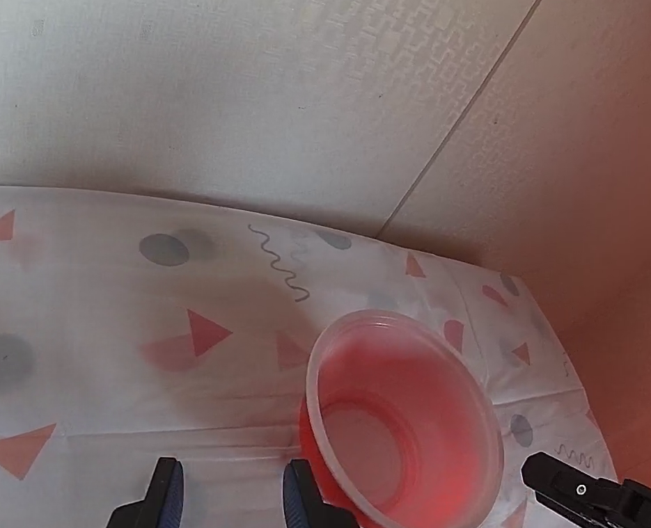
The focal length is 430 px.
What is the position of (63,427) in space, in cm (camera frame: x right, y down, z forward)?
(-11.1, 6.7, 14.7)

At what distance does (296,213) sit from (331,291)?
110 millimetres

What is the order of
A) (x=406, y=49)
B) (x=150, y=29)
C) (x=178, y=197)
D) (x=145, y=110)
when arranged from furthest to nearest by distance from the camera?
(x=178, y=197) → (x=406, y=49) → (x=145, y=110) → (x=150, y=29)

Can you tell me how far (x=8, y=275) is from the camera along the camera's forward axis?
0.599 feet

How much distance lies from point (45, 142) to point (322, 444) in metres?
0.249

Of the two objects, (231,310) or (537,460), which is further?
(231,310)

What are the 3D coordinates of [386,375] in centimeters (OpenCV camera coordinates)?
(3.4, 5.9, 22.7)

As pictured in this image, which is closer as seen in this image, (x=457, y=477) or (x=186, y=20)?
(x=457, y=477)

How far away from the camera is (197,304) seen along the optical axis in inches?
9.05

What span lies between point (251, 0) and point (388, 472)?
0.283 metres

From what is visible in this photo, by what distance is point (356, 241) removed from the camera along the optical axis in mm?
351

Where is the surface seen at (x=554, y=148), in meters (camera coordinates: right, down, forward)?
(0.259, -0.140, 0.421)

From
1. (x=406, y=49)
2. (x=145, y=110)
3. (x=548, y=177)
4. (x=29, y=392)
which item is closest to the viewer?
(x=29, y=392)

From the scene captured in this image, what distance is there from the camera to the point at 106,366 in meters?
0.177

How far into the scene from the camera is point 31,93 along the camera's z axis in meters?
0.204

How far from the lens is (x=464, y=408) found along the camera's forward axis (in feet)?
0.706

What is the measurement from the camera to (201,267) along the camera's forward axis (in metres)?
0.251

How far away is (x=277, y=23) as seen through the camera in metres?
0.242

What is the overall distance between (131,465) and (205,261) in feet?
0.445

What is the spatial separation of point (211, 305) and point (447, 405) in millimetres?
143

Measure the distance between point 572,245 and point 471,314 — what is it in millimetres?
373

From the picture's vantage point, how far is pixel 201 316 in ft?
0.739
